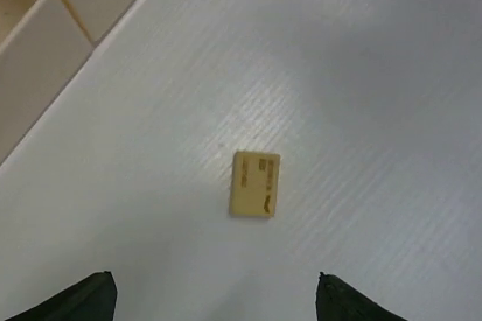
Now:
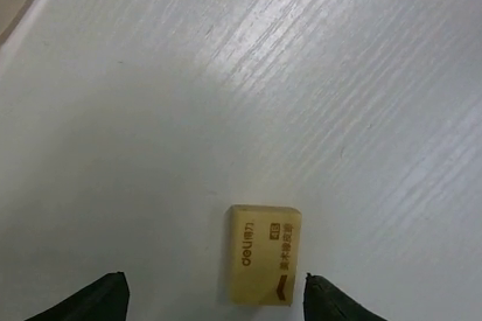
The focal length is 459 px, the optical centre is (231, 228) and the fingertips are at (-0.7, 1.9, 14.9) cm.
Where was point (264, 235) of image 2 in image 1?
[255, 166]
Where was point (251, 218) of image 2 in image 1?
[247, 155]
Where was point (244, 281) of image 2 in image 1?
[241, 199]
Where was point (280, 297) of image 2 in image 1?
[266, 210]
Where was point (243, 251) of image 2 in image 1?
[242, 177]
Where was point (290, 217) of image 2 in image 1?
[272, 156]
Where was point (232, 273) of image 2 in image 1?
[234, 194]
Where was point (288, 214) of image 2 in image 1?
[271, 155]
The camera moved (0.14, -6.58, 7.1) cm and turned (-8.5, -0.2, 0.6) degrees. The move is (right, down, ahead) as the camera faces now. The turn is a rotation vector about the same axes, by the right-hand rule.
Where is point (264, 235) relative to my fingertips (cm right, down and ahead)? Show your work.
Same point in image 1: (255, 166)
Lens distortion: small
With the camera's turn undone = (255, 166) rotated by (8.5, 0.2, -0.6) degrees = (256, 94)
Parallax in y = 94 - 235 = -141 px
Pixels from centre = 94 - 228 = -134 px
Depth = (focal length * move down - pixels from centre * move ahead) / parallax = (459 * (-6.58) - (-134) * 7.1) / (-141) = (-3020.22 - (-951.4)) / (-141) = -2068.82 / (-141) = 14.7 cm
Right of the camera = (x - centre x) * depth / focal length = (264 - 231) * 14.7 / 459 = 1.1 cm
Down from the camera = (y - centre y) * depth / focal length = (235 - 228) * 14.7 / 459 = 0.2 cm
Offset = (right, down, depth) - fingertips = (1.1, 0.2, 14.7) - (-0.7, 1.9, 14.9) = (1.8, -1.7, -0.2) cm
Between the fingers? maybe
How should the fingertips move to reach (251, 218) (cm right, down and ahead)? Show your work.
Same point in image 1: (247, 155)
Lens distortion: small
With the camera's turn undone = (247, 155) rotated by (8.5, 0.2, -0.6) degrees = (248, 83)
Parallax in y = 83 - 218 = -135 px
Pixels from centre = 83 - 228 = -145 px
Depth = (focal length * move down - pixels from centre * move ahead) / parallax = (459 * (-6.58) - (-145) * 7.1) / (-135) = (-3020.22 - (-1029.5)) / (-135) = -1990.72 / (-135) = 14.7 cm
Right of the camera = (x - centre x) * depth / focal length = (251 - 231) * 14.7 / 459 = 0.6 cm
Down from the camera = (y - centre y) * depth / focal length = (218 - 228) * 14.7 / 459 = -0.3 cm
Offset = (right, down, depth) - fingertips = (0.6, -0.3, 14.7) - (-0.7, 1.9, 14.9) = (1.3, -2.2, -0.2) cm
Between the fingers? maybe
